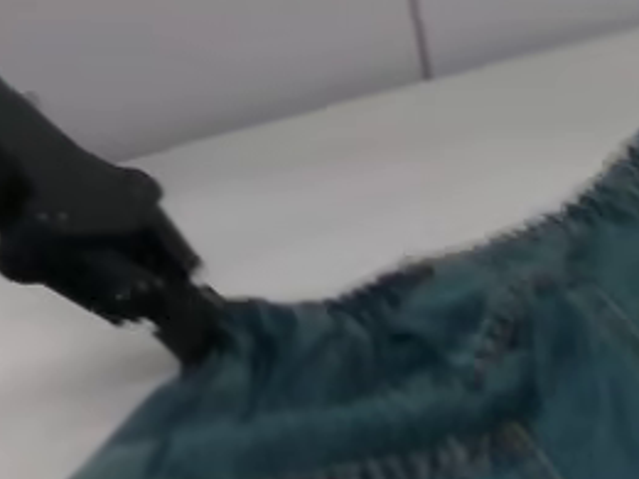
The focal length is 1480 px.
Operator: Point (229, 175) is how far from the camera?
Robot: approximately 82.5 centimeters
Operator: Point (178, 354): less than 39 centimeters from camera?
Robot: no
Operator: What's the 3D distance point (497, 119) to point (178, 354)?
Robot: approximately 30.4 centimeters
